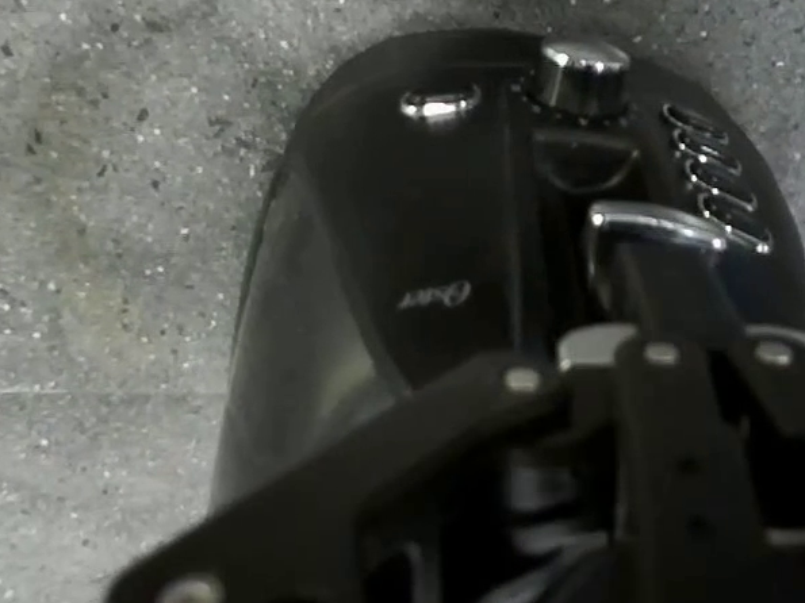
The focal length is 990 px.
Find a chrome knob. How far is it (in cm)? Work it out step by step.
Pixel: (579, 73)
Edge pixels: (533, 74), (625, 83)
Apparent size = sqrt((625 - 533)**2 + (83 - 74)**2) = 92 px
Real size ~ 2.2 cm
Depth = focal length * real size / apparent size = 990 * 2.2 / 92 = 23.7 cm
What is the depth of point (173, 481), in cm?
38.9
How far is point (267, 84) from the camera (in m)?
0.31
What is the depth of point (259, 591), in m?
0.09
